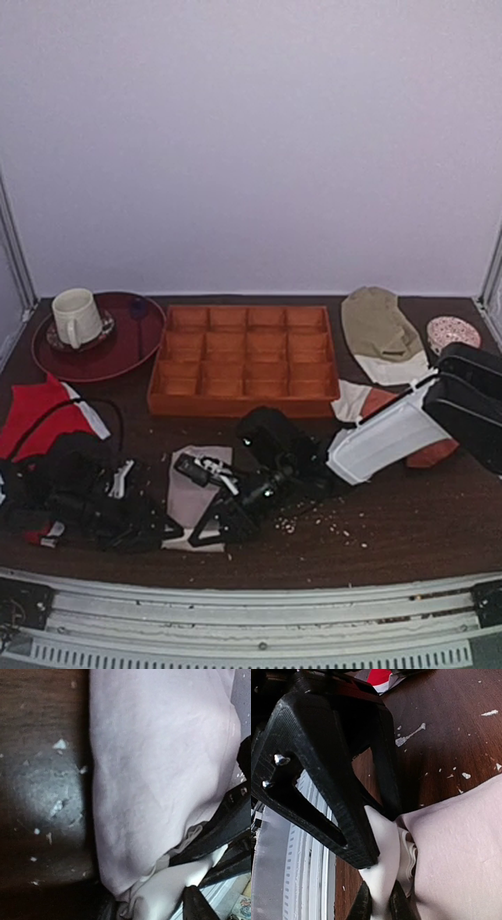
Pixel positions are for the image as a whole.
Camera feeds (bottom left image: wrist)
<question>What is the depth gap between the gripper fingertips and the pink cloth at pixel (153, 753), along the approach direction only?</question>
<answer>Roughly 0.011 m.</answer>
